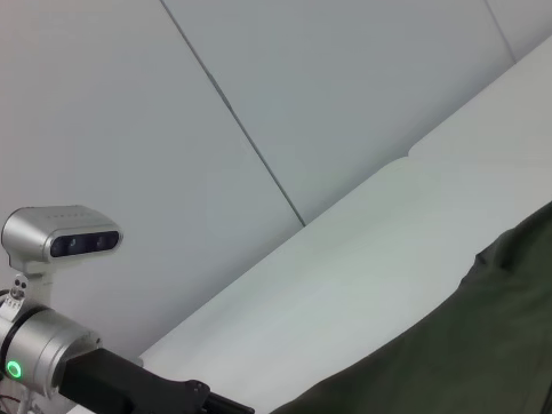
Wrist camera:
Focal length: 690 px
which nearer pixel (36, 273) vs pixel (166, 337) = pixel (36, 273)
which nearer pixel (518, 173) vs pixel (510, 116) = pixel (518, 173)
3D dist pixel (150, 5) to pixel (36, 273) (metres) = 0.408
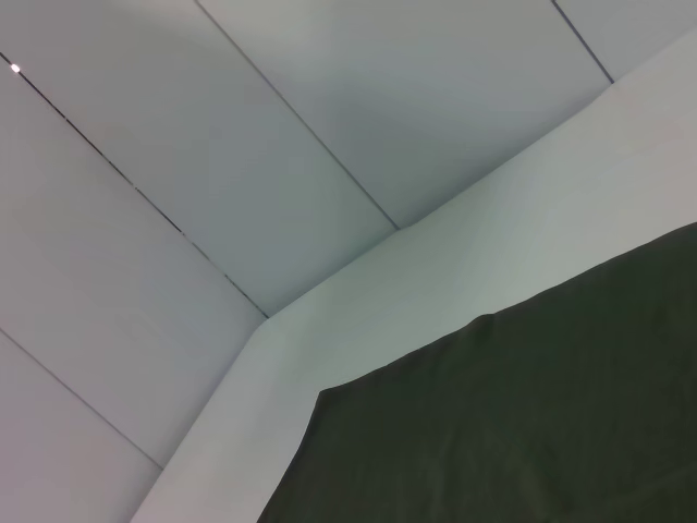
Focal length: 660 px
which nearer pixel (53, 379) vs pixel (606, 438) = pixel (606, 438)
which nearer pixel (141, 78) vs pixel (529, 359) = pixel (529, 359)
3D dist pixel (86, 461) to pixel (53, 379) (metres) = 0.130
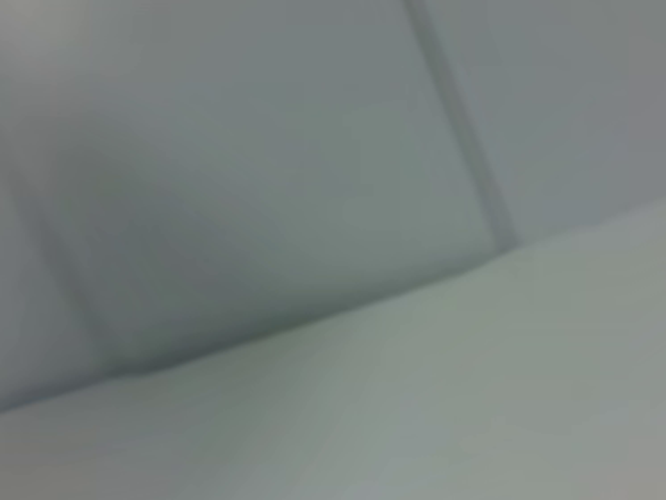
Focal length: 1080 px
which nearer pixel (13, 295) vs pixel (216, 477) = pixel (216, 477)
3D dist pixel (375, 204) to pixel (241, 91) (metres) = 0.142
